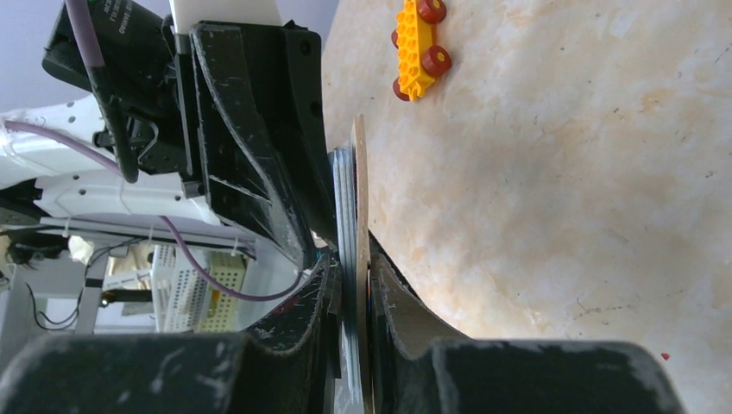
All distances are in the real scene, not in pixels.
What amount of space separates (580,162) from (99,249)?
81.5cm

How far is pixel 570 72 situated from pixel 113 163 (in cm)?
36.7

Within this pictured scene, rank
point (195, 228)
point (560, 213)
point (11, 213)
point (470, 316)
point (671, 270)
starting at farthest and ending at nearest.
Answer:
point (195, 228)
point (11, 213)
point (470, 316)
point (560, 213)
point (671, 270)

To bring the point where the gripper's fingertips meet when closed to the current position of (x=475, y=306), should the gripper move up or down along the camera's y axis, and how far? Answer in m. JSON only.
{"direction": "down", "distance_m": 0.053}

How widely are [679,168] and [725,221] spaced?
31mm

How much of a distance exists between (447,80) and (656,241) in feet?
0.750

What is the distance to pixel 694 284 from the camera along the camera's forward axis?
17.2cm

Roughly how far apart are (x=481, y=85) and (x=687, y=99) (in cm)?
15.2

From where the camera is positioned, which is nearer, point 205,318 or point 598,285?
point 598,285

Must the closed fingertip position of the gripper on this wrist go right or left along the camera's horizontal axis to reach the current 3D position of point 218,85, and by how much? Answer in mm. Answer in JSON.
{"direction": "left", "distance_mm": 65}

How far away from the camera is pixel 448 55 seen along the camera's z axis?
13.83 inches

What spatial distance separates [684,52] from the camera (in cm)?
18.9

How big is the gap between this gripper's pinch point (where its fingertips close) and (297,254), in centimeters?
3.8

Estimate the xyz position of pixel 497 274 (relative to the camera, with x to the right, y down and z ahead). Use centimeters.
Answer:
(9.5, 4.7, 27.0)

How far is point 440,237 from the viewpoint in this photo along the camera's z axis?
12.96 inches

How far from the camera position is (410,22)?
37.2 centimetres

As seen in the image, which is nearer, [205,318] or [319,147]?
[319,147]

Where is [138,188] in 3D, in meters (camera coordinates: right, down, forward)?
(-0.261, -0.024, 0.424)

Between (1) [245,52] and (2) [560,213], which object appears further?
(2) [560,213]

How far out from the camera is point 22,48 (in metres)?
0.565

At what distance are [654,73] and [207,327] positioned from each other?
0.950 metres

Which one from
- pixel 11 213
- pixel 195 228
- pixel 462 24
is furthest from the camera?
pixel 195 228

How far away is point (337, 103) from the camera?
23.21 inches

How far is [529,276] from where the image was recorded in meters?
0.247

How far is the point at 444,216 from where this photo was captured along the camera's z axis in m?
0.331

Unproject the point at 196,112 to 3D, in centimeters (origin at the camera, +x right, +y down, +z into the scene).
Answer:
(-9.2, -5.3, 20.2)

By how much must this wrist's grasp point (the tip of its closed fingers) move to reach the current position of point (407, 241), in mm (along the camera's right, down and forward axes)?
(45, 11, 224)
